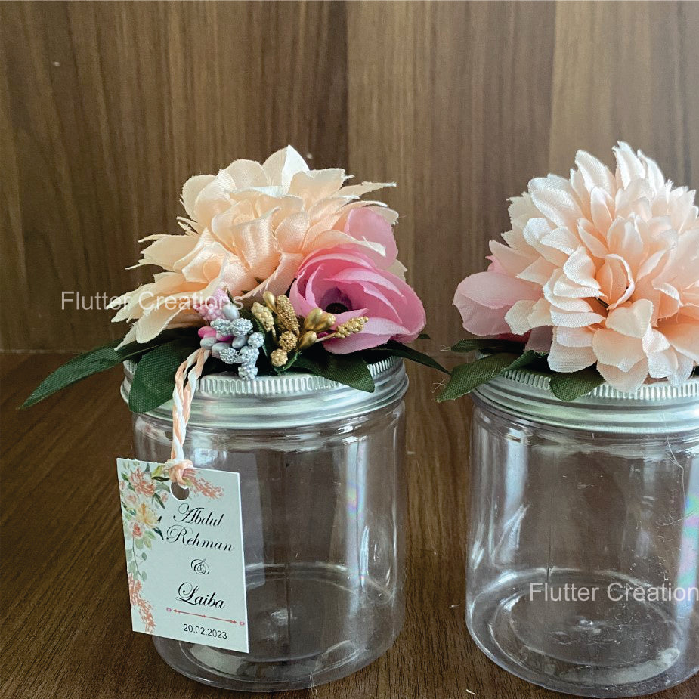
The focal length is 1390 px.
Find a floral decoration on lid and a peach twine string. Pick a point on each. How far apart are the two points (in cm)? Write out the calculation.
Floral decoration on lid: at (620, 287), depth ≈ 33.2 cm
Peach twine string: at (184, 411), depth ≈ 32.8 cm
Gap across the image ≈ 10.7 cm
Depth gap = 33.2 − 32.8 = 0.4 cm
Total distance = √(gap across the image² + depth gap²) = √(10.7² + 0.4²) = 10.7 cm
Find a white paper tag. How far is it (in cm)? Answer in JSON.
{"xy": [185, 555], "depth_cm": 34.7}
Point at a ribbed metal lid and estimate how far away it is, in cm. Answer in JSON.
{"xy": [283, 397], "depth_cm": 33.6}
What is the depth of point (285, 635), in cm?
37.5
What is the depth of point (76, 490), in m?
0.479
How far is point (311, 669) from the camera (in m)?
0.367
